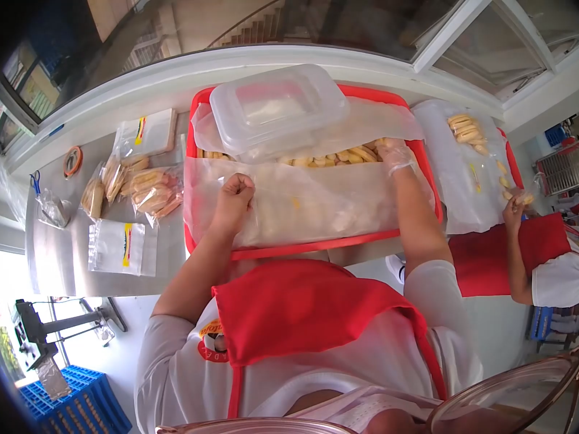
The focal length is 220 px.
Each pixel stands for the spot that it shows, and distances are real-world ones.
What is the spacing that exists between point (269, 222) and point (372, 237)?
0.220m

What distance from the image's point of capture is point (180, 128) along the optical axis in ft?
1.784

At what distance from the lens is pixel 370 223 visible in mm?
448

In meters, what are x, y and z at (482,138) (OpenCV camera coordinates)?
(0.686, -0.291, 0.533)

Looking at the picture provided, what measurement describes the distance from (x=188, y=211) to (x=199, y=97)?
11.47 inches

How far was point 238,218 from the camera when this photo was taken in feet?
1.223

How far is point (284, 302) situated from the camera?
0.808 ft

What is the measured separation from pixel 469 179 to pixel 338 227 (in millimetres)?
482

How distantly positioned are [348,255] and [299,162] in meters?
0.334

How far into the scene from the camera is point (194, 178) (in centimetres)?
42.5

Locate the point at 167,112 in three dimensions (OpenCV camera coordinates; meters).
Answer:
(-0.355, -0.295, 0.514)

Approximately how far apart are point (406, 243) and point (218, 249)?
33.9 centimetres

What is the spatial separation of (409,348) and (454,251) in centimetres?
71.4

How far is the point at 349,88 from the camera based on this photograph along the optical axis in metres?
0.555

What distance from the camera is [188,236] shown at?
39.3cm

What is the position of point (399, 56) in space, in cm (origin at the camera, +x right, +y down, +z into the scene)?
(36.6, -56.6, 54.9)

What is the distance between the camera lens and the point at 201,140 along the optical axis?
406mm

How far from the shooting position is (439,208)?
48.3cm
